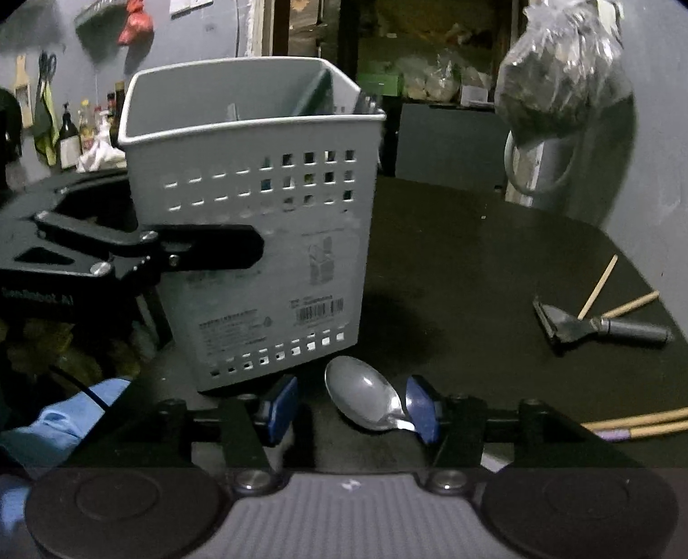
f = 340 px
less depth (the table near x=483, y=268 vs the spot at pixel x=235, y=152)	The spot at pixel x=235, y=152.
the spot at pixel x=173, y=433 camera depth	7cm.
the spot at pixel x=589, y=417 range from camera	16cm.
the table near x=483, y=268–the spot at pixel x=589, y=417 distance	19cm.
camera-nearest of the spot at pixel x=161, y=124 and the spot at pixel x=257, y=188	The spot at pixel x=257, y=188.
